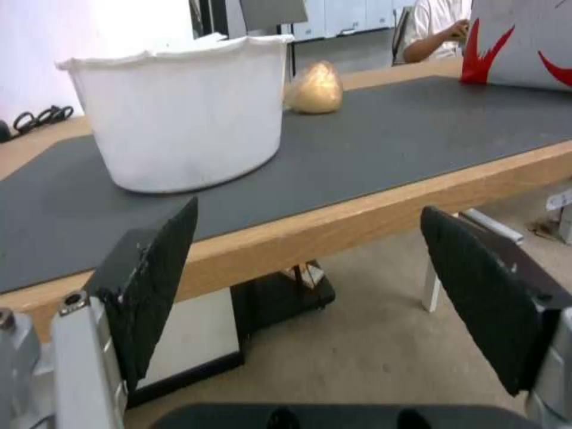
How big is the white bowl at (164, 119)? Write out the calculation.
True size ≈ 18.7 cm
Opposite edges: (92, 129), (281, 105)
Size in the image = sqrt((281 - 92)^2 + (129 - 105)^2) = 191 px
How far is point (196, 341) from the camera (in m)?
1.059
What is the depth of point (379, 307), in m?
1.283
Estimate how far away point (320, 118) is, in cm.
47.3
